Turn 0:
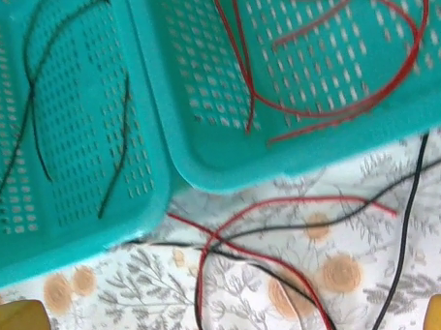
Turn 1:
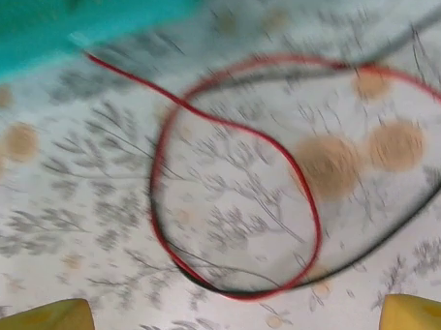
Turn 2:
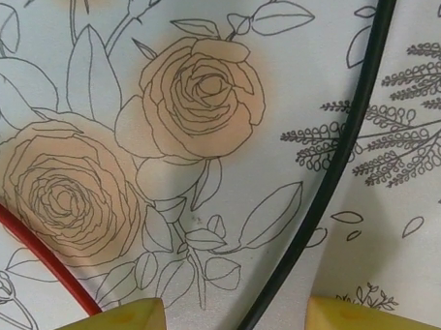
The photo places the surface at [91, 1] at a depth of 79 mm.
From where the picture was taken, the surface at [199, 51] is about 78 mm away.
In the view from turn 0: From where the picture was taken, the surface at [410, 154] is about 263 mm away.
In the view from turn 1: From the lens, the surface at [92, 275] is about 276 mm away.
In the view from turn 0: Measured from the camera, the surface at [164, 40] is 243 mm away.
